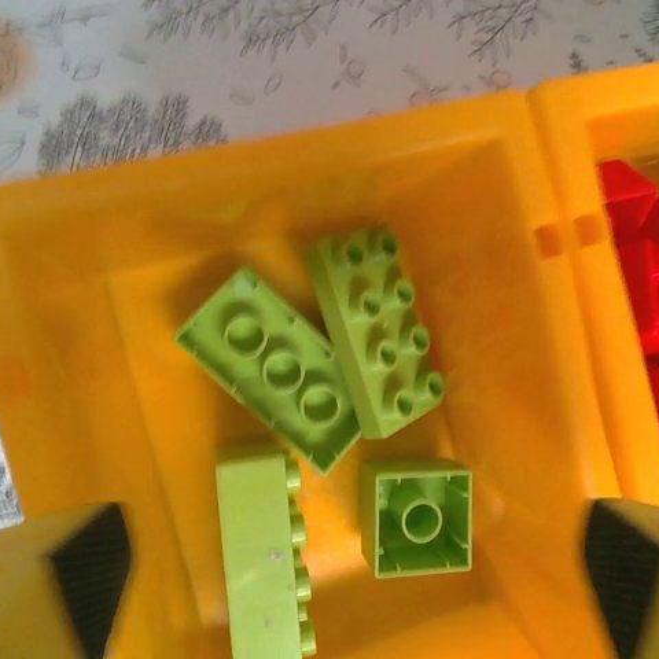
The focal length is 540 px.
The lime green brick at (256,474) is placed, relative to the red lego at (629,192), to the left in this shot.
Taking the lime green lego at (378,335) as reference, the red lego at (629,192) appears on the right side in the photo.
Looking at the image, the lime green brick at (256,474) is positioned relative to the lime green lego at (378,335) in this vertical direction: down.
